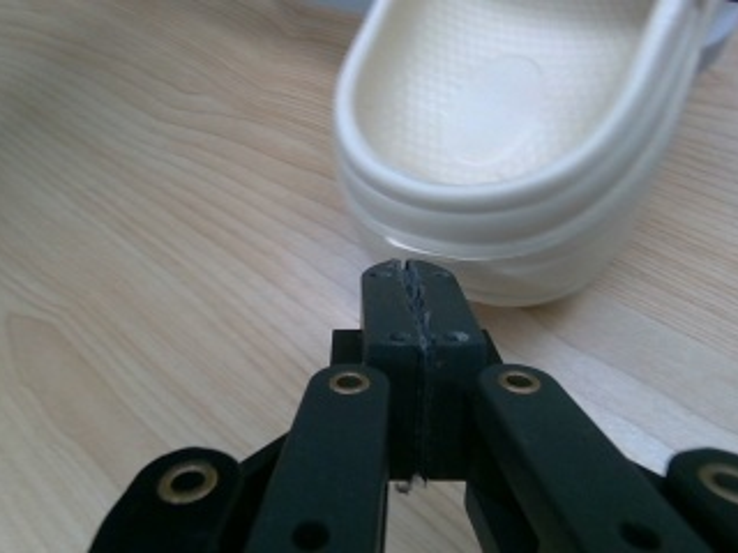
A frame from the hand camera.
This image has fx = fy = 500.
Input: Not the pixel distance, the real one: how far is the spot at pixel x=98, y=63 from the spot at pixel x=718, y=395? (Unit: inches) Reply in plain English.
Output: The straight-line distance between the spot at pixel x=98, y=63 and the spot at pixel x=718, y=395 is 12.4 inches.
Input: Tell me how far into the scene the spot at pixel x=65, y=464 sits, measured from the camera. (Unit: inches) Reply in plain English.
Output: Relative to the camera, the spot at pixel x=65, y=464 sits at a depth of 6.7 inches.
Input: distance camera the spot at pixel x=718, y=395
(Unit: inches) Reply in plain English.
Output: The spot at pixel x=718, y=395 sits 5.3 inches from the camera.
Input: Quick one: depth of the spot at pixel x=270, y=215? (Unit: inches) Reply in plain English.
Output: Relative to the camera, the spot at pixel x=270, y=215 sits at a depth of 7.8 inches.
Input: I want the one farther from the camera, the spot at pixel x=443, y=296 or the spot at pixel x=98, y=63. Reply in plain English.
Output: Looking at the spot at pixel x=443, y=296 and the spot at pixel x=98, y=63, the one further back is the spot at pixel x=98, y=63.
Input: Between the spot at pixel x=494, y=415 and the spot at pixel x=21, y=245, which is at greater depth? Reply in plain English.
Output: Between the spot at pixel x=494, y=415 and the spot at pixel x=21, y=245, the object deeper in the scene is the spot at pixel x=21, y=245.
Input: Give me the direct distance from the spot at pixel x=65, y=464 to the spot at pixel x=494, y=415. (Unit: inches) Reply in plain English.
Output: The spot at pixel x=65, y=464 and the spot at pixel x=494, y=415 are 6.6 inches apart.
